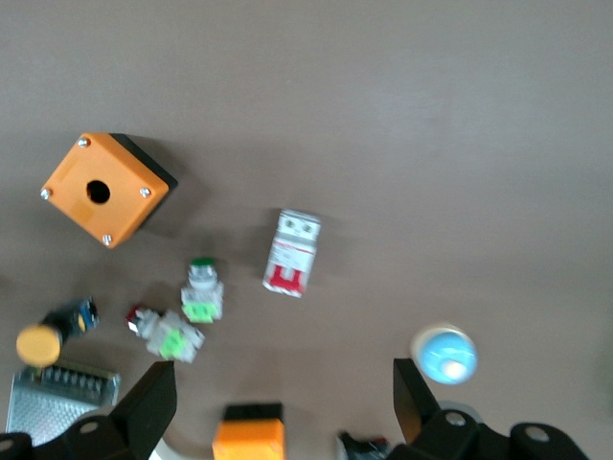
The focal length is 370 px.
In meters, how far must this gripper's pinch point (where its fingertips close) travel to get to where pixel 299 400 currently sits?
0.325

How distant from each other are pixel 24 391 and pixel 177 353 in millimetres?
174

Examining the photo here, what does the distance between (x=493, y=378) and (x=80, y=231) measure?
1.658 feet

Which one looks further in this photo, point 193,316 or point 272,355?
point 272,355

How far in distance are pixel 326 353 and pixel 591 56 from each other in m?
0.409

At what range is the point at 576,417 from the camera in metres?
0.458

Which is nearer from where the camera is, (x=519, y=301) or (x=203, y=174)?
(x=203, y=174)

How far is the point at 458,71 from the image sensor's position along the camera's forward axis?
358mm

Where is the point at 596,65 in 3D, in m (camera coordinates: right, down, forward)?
(0.278, -0.160, 0.356)

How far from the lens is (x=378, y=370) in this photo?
44.2 cm

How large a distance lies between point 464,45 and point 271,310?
13.24 inches

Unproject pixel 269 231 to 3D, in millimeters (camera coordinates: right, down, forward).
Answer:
(-42, 0, 399)

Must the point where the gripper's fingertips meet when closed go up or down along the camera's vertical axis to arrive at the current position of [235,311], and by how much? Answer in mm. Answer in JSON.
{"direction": "down", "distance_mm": 32}

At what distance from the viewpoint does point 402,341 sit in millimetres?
432

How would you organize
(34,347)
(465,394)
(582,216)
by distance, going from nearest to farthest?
1. (34,347)
2. (582,216)
3. (465,394)

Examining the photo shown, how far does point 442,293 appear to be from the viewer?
1.367 ft

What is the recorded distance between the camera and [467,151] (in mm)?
377

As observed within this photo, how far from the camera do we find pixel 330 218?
1.297ft

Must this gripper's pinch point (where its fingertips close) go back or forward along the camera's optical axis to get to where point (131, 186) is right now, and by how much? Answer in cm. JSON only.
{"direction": "forward", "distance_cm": 15.7}

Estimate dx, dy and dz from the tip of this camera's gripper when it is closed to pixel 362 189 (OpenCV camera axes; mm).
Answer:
(67, -104, 224)

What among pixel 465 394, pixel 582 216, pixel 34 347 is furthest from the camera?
pixel 465 394

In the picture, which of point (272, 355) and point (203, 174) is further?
point (272, 355)

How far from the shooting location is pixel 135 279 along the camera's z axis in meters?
0.414

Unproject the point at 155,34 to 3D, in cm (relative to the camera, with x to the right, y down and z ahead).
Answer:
(-14.6, -18.9, 35.1)

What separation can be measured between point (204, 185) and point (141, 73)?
0.123 meters

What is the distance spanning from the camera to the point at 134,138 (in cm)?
37.5

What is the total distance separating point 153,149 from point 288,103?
0.480 ft
